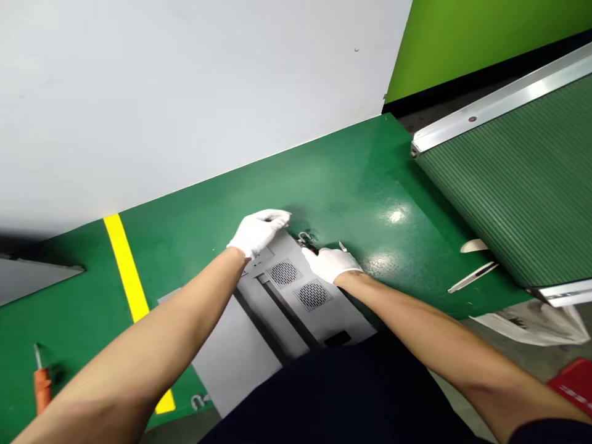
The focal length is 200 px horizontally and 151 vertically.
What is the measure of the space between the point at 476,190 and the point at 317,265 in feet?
1.25

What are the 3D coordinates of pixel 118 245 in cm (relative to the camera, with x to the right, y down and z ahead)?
(-53.6, 9.8, 68.0)

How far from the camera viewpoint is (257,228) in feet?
1.22

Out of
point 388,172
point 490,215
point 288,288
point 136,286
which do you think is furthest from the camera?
point 136,286

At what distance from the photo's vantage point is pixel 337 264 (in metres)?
0.39

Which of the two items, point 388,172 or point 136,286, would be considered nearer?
point 388,172

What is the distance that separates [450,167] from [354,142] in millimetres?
290

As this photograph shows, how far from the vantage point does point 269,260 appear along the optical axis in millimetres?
499

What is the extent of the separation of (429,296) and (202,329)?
47.0cm

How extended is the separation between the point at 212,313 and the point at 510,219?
1.805ft

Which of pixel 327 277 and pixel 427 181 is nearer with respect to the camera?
pixel 327 277

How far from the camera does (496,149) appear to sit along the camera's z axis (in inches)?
12.82

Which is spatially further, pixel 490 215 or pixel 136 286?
pixel 136 286

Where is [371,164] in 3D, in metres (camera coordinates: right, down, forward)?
(0.217, -0.221, 0.541)

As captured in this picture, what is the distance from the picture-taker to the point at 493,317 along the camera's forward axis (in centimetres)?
52.0

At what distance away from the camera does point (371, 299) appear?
31.5 centimetres

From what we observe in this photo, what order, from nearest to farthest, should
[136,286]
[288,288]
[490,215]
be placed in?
[490,215]
[288,288]
[136,286]

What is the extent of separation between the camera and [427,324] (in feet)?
0.81

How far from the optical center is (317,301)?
435 mm

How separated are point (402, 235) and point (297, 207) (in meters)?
0.30

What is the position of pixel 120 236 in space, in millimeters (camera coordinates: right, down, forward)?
(-536, 58, 687)

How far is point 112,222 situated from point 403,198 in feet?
2.91

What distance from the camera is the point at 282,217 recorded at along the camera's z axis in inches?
16.39
